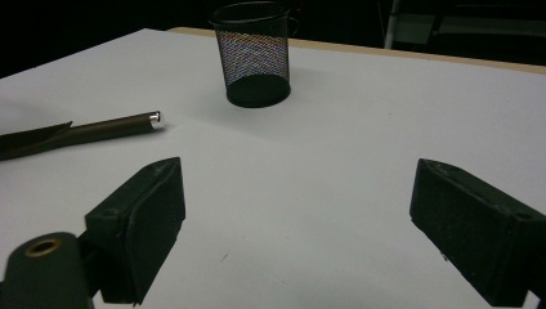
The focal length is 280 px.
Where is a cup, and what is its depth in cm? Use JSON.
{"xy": [249, 22], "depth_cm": 26.8}
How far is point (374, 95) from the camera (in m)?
0.337
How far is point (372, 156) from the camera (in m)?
0.254
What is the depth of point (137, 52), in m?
0.519
